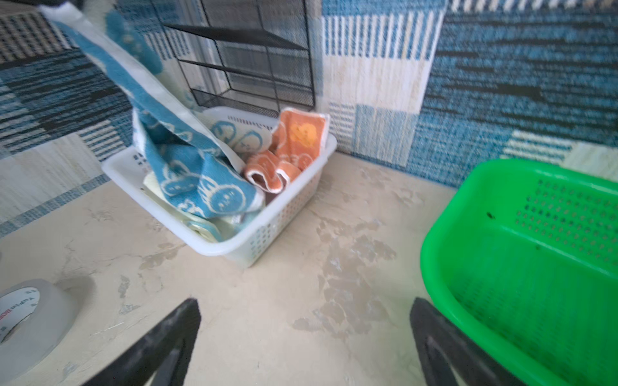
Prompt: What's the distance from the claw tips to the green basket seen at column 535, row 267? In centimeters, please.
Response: around 35.1 cm

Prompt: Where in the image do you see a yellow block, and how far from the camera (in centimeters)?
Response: not in this picture

